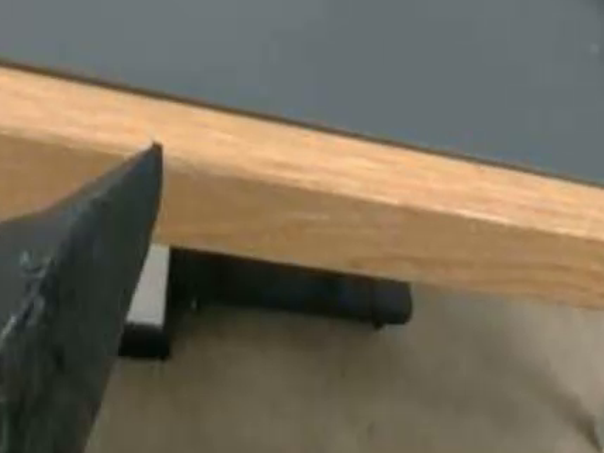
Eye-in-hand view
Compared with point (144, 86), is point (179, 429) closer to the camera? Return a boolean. false
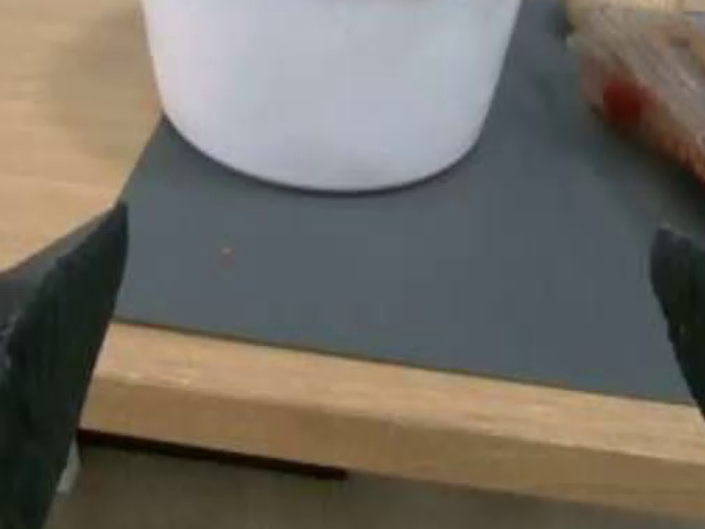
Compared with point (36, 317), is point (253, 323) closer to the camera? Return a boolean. false
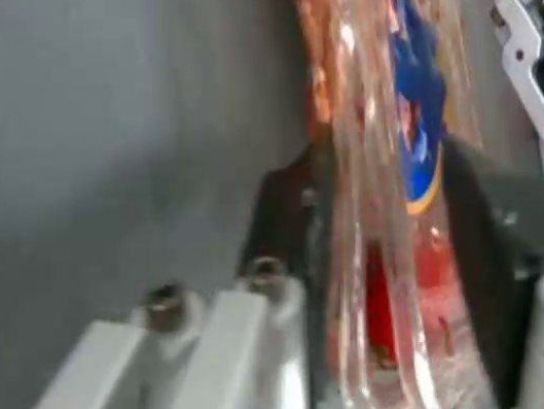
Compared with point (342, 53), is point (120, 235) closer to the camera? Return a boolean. true
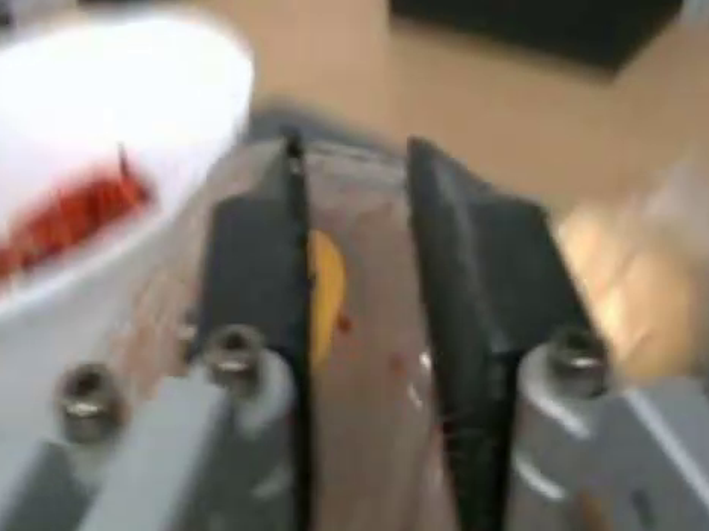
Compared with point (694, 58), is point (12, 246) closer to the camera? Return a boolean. true
